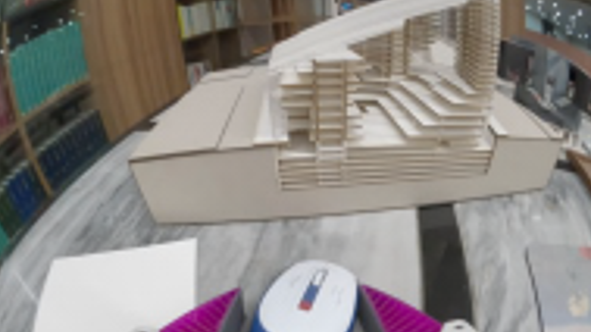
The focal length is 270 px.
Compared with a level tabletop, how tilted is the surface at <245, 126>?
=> Approx. 2°
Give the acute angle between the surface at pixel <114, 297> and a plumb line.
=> Approx. 89°
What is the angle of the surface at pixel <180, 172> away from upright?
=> Approx. 1°
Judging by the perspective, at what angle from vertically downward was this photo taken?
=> Approx. 58°
